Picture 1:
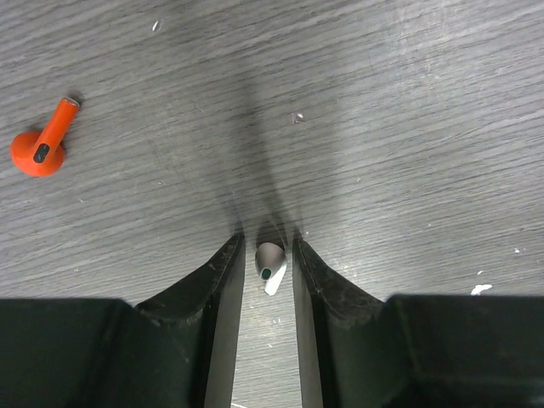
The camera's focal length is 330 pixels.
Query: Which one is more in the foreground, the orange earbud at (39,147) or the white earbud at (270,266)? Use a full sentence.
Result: Out of the orange earbud at (39,147) and the white earbud at (270,266), closest to the camera is the orange earbud.
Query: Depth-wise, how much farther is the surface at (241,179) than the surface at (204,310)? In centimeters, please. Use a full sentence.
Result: The surface at (241,179) is more remote from the camera than the surface at (204,310) by 6.4 centimetres.
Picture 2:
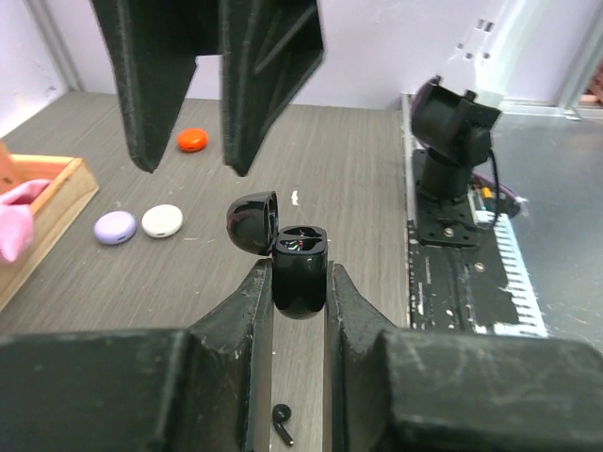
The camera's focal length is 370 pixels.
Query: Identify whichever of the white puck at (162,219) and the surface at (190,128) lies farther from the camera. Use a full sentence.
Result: Given the white puck at (162,219) and the surface at (190,128), the farther one from the lens is the surface at (190,128).
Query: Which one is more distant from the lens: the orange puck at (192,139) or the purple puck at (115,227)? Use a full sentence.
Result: Between the orange puck at (192,139) and the purple puck at (115,227), the object deeper in the scene is the orange puck.
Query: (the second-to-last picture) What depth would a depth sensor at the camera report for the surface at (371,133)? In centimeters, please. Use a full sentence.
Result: From where the picture was taken, the surface at (371,133) is about 12.1 centimetres away.
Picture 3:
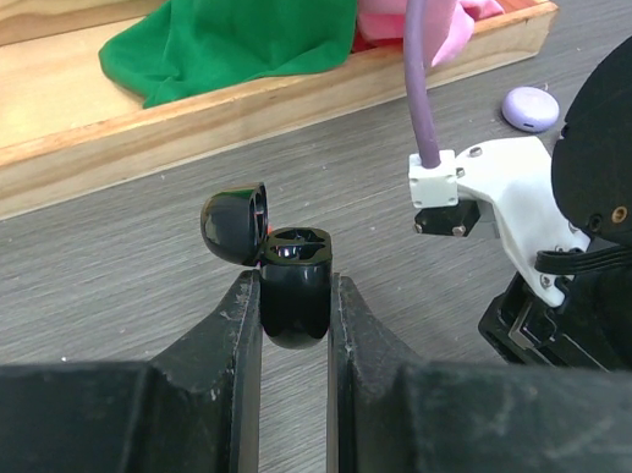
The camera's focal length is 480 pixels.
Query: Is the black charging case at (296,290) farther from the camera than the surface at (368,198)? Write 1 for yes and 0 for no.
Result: 0
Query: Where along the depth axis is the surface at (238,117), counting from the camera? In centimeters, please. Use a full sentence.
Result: The surface at (238,117) appears at a camera distance of 37.5 centimetres.
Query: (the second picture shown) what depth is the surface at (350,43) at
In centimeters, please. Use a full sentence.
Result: The surface at (350,43) appears at a camera distance of 67.1 centimetres.
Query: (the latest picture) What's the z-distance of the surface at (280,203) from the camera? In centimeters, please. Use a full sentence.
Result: Measured from the camera, the surface at (280,203) is 36.8 centimetres away.
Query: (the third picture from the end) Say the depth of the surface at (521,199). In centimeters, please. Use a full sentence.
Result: The range from the camera to the surface at (521,199) is 13.7 centimetres.
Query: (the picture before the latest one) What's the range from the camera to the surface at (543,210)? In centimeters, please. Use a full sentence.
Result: The z-distance from the camera to the surface at (543,210) is 48.3 centimetres.
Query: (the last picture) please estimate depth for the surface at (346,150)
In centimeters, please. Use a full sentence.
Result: The surface at (346,150) is at a depth of 40.8 centimetres.
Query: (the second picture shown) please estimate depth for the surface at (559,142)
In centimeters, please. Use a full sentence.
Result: The surface at (559,142) sits 59.8 centimetres from the camera.
